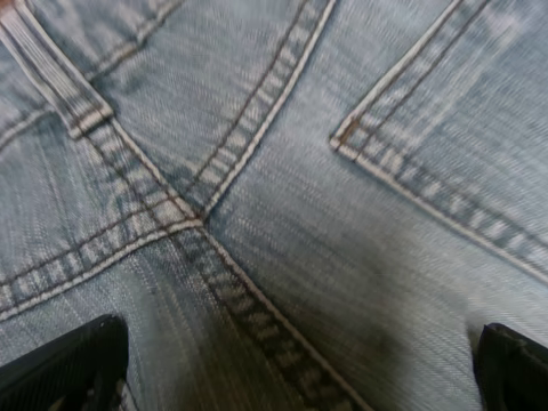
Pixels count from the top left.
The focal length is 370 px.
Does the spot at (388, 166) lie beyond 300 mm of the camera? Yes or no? No.
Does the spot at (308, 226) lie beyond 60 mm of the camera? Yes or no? Yes.
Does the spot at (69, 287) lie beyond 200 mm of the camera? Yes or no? No.
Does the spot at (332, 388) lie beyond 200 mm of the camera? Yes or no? No.
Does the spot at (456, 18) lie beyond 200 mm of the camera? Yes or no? No.
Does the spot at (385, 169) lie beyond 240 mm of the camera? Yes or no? No.
